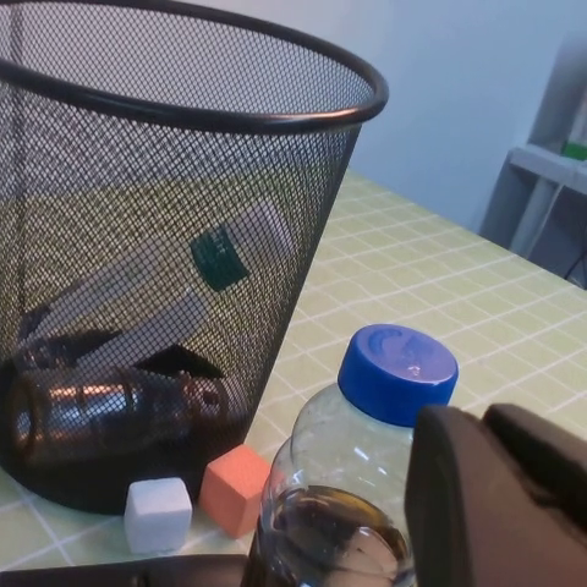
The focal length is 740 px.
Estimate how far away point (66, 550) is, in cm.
42.5
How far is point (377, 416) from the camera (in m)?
0.28
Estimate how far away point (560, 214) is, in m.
1.51
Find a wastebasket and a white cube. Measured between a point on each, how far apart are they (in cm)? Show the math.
Wastebasket: pixel (162, 146), depth ≈ 31.3 cm
White cube: pixel (159, 510), depth ≈ 41.8 cm
Difference in the image plane ≈ 18.4 cm
Depth difference = 41.8 - 31.3 = 10.5 cm
Distance = √(difference in the image plane² + depth difference²) = √(18.4² + 10.5²) = 21.2 cm
